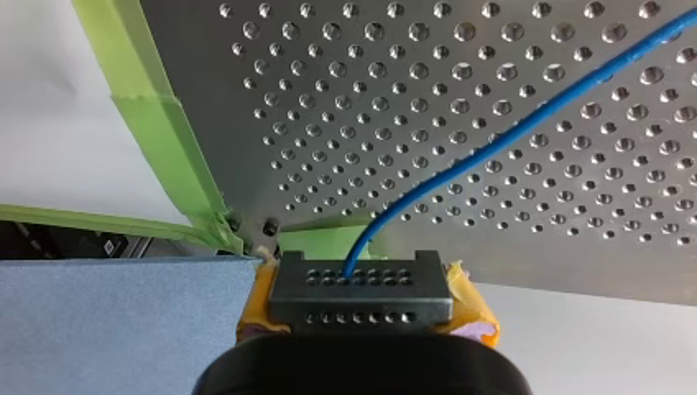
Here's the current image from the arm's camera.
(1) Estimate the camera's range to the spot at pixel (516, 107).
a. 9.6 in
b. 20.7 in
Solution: a.
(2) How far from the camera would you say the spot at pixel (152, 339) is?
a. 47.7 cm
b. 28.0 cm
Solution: a.
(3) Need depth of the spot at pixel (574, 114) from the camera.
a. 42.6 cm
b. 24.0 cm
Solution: b.
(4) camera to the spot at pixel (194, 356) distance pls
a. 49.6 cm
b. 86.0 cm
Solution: a.
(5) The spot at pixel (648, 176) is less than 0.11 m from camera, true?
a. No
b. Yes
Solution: a.
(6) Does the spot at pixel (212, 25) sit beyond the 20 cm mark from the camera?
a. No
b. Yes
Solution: b.
